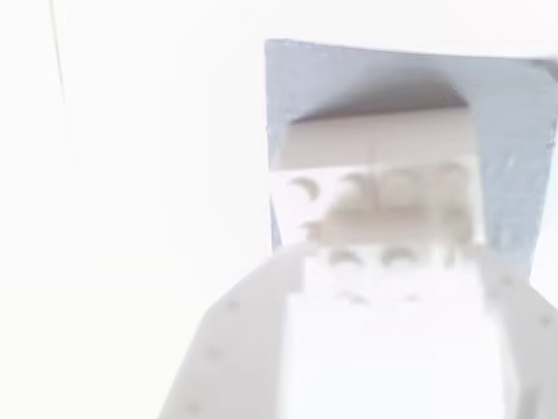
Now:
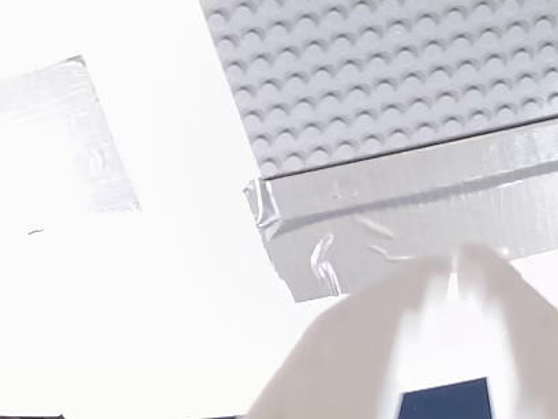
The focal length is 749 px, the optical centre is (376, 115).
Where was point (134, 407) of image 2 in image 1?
out of view
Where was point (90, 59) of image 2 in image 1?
out of view
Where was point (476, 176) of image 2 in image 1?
out of view
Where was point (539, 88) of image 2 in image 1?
out of view
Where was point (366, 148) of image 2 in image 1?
out of view
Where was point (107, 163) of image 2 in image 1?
[507, 247]
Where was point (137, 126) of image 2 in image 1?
out of view
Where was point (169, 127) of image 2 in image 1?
out of view
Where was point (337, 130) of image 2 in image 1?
out of view
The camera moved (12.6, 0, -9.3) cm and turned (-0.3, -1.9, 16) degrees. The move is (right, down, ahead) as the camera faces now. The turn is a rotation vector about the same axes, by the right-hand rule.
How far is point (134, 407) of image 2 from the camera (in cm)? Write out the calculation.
Match in image 1: out of view, so can't triangulate
Estimated depth ≈ 28.0 cm
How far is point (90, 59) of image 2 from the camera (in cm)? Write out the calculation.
Match in image 1: out of view, so can't triangulate
Estimated depth ≈ 21.9 cm
